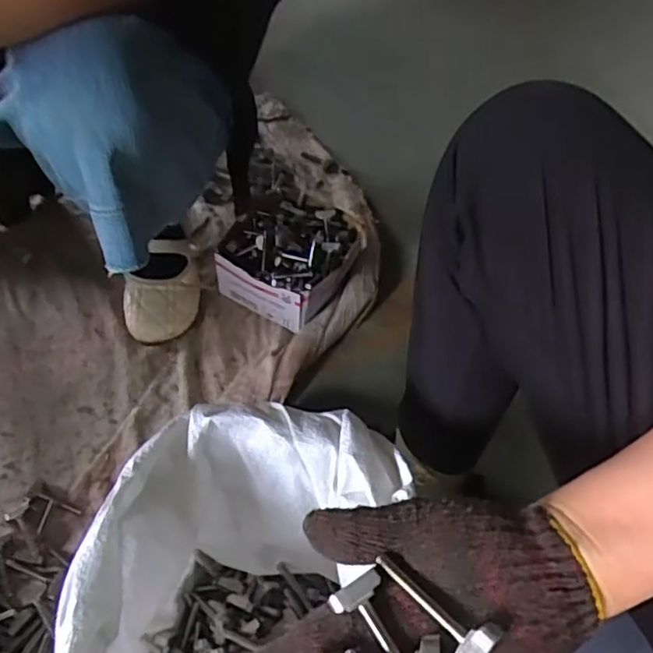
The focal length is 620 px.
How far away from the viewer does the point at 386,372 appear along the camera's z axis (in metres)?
0.743

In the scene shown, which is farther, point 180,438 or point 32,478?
point 32,478

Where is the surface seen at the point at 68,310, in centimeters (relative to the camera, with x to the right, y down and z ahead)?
(-33.0, -2.0, 79.4)

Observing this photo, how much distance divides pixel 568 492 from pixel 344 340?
0.488 metres

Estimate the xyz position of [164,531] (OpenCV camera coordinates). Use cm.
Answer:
(-12.2, 15.3, 46.5)

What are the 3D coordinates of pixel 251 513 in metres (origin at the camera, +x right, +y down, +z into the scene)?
(-0.060, 0.149, 0.494)

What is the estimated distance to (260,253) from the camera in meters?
0.752

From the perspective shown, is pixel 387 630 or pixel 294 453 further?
pixel 294 453

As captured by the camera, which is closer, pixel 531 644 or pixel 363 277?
pixel 531 644

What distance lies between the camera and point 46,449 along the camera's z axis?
0.677 m

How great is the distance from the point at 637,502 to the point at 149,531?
1.106ft

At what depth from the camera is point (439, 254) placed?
0.421 metres

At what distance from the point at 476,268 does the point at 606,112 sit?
0.122 m

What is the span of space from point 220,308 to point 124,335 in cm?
12.3

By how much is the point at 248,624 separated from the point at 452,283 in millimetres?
342

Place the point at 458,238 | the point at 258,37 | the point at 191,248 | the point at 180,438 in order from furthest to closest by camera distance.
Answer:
1. the point at 191,248
2. the point at 258,37
3. the point at 180,438
4. the point at 458,238

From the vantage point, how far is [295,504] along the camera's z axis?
47.9 centimetres

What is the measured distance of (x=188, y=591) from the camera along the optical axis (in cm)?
56.9

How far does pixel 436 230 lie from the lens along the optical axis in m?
0.414

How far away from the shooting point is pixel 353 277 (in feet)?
2.623

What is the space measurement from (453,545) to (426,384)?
20.7cm

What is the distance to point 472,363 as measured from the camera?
0.443m

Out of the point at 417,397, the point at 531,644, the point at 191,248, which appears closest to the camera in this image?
the point at 531,644
